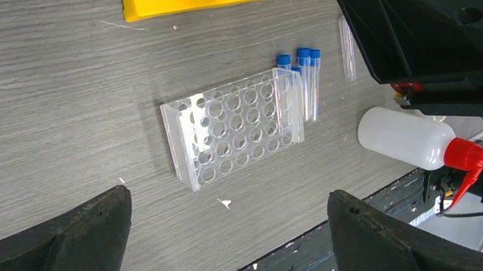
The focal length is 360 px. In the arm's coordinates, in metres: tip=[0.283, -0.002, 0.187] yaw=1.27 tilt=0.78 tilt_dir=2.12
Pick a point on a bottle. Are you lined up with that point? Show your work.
Bottle: at (412, 137)
Where the gripper would land if lowered straight down: (113, 114)
Offset right in the image ≈ 0.321 m
Offset up in the image ≈ -0.053 m
Image right, in the arm's axes = (cos(yaw), sin(yaw)) = (cos(1.27), sin(1.27)) = (0.296, 0.955)
Image up, in the arm's axes = (-sin(yaw), cos(yaw)) = (-0.955, 0.296)
Move = offset right × image right + offset up × image up = 0.321 × (0.296, 0.955) + (-0.053) × (-0.955, 0.296) = (0.146, 0.291) m
Goal = tip + move = (0.283, -0.002) + (0.146, 0.291) = (0.429, 0.289) m
Length of the move = √(0.146² + 0.291²) = 0.326 m
Lined up (within 0.02 m)? 0.326 ≥ 0.02, so no
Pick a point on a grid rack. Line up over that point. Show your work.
Grid rack: at (235, 124)
Where the gripper would land if lowered straight down: (113, 114)
Offset right in the image ≈ 0.115 m
Offset up in the image ≈ -0.023 m
Image right, in the arm's axes = (cos(yaw), sin(yaw)) = (cos(1.27), sin(1.27)) = (0.296, 0.955)
Image up, in the arm's axes = (-sin(yaw), cos(yaw)) = (-0.955, 0.296)
Move = offset right × image right + offset up × image up = 0.115 × (0.296, 0.955) + (-0.023) × (-0.955, 0.296) = (0.056, 0.103) m
Goal = tip + move = (0.283, -0.002) + (0.056, 0.103) = (0.339, 0.101) m
Length of the move = √(0.056² + 0.103²) = 0.117 m
Lined up before the move (within 0.02 m)? 0.117 ≥ 0.02, so no
